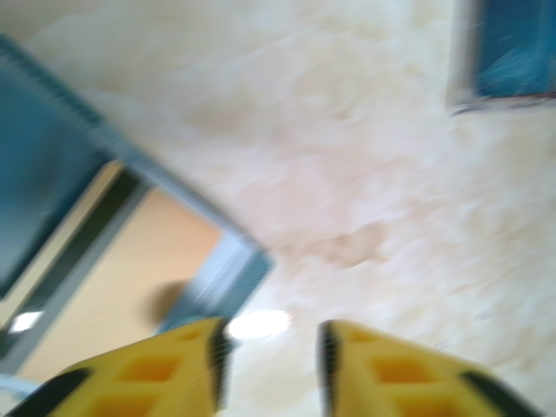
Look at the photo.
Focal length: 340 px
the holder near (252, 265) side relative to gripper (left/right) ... left
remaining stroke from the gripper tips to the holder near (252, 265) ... 6.7 centimeters
